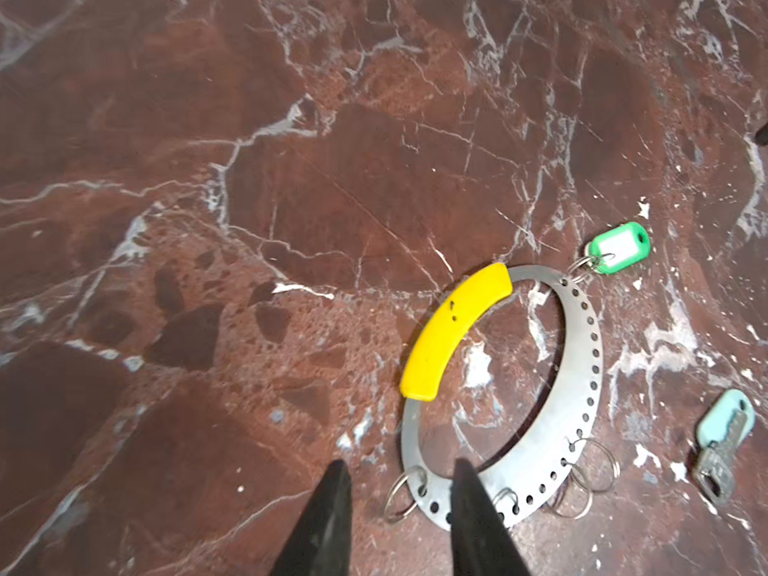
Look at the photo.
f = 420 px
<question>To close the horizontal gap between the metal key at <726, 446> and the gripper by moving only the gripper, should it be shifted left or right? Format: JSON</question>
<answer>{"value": "right"}</answer>
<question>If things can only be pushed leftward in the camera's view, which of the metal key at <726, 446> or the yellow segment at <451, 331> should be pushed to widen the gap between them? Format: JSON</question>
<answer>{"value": "the yellow segment"}</answer>
